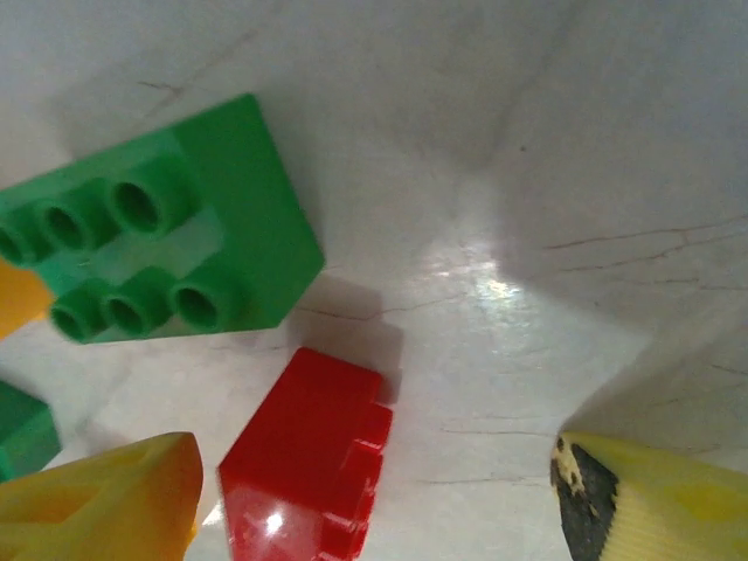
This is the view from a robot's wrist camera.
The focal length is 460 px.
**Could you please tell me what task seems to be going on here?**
Picking up toy building bricks

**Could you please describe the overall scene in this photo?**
Several plastic toy building bricks lie on a pale, marble-like surface with thin dark veins. Yellowish gripper fingers reach in from the lower corners, and a bright reflection shines on the surface.

**Is the red lego at 306,469 inside 3.6 cm of the manipulator's finger tips? True or false?**
true

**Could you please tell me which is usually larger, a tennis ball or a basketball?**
A basketball is larger than a tennis ball.

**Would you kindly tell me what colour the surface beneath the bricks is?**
The surface is a pale grey with thin brownish veins.

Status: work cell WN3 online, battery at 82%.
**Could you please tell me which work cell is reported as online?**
Work cell WN3

